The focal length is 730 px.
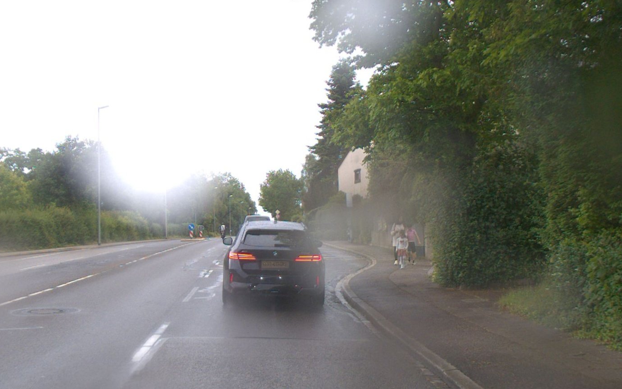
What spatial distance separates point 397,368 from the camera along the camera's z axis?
25.9 feet

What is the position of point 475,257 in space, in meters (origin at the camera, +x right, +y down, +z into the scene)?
(3.28, 1.21, 14.69)

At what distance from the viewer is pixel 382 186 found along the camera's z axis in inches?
1349

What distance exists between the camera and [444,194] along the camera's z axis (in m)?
14.9

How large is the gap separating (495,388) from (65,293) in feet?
36.4

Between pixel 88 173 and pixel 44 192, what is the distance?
3.55m

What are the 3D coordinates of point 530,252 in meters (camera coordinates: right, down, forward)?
(4.41, 1.13, 14.85)

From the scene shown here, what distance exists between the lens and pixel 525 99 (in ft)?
33.0

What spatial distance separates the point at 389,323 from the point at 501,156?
686cm

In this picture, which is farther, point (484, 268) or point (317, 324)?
point (484, 268)

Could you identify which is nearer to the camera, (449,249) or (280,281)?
(280,281)

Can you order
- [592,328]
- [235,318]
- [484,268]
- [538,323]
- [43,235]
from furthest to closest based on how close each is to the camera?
[43,235] → [484,268] → [235,318] → [538,323] → [592,328]

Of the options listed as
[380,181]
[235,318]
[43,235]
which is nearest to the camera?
[235,318]

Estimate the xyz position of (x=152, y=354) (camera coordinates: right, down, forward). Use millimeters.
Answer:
(-1826, 1759, 8253)

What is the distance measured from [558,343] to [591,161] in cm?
223

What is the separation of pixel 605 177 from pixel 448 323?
116 inches

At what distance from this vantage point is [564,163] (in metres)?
9.44

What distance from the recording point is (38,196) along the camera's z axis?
181ft

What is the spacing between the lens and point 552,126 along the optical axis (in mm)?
9724

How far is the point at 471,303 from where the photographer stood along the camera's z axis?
1247cm

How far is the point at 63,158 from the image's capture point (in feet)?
177

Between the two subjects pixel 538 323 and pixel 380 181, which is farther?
pixel 380 181

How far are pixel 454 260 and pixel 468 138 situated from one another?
2.88 metres
